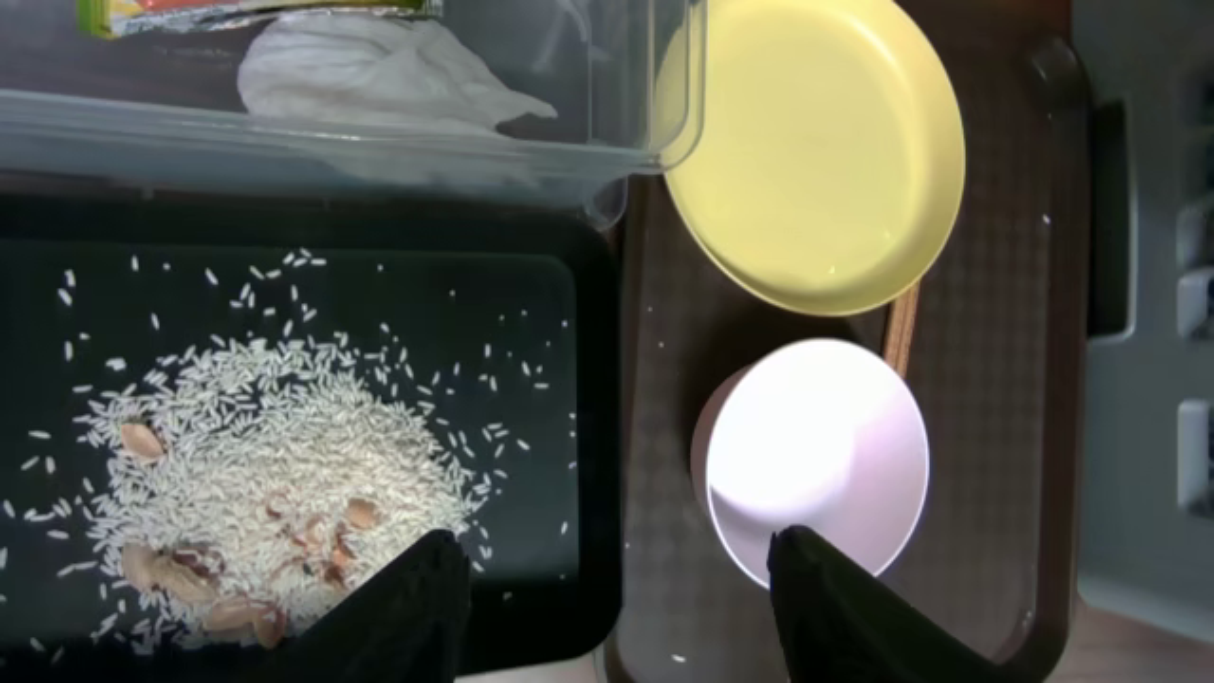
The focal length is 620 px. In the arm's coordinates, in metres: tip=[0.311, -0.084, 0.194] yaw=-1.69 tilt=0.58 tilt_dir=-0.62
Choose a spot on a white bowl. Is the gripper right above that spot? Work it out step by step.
White bowl: pixel (810, 435)
Spot straight below the gripper: (478, 434)
Offset right in the picture ≈ 0.176 m
Offset up in the picture ≈ -0.004 m
Picture right, in the arm's axes = (cos(yaw), sin(yaw)) = (cos(-1.69), sin(-1.69)) = (-0.119, -0.993)
Picture up, in the arm's axes = (-sin(yaw), cos(yaw)) = (0.993, -0.119)
Move = offset right × picture right + offset up × picture up = 0.176 × (-0.119, -0.993) + (-0.004) × (0.993, -0.119) = (-0.025, -0.174) m
Target = tip + move = (0.311, -0.084) + (-0.025, -0.174) = (0.286, -0.258) m
Length of the move = √((-0.025)² + (-0.174)²) = 0.176 m
Lined up (within 0.02 m)? 0.176 ≥ 0.02, so no
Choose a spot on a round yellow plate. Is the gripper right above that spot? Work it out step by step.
Round yellow plate: pixel (820, 179)
Spot straight below the gripper: (478, 434)
Offset right in the picture ≈ 0.183 m
Offset up in the picture ≈ 0.137 m
Picture right, in the arm's axes = (cos(yaw), sin(yaw)) = (cos(-1.69), sin(-1.69)) = (-0.119, -0.993)
Picture up, in the arm's axes = (-sin(yaw), cos(yaw)) = (0.993, -0.119)
Move = offset right × picture right + offset up × picture up = 0.183 × (-0.119, -0.993) + 0.137 × (0.993, -0.119) = (0.114, -0.198) m
Target = tip + move = (0.311, -0.084) + (0.114, -0.198) = (0.425, -0.282) m
Length of the move = √(0.114² + (-0.198)²) = 0.228 m
Lined up (within 0.02 m)? 0.228 ≥ 0.02, so no
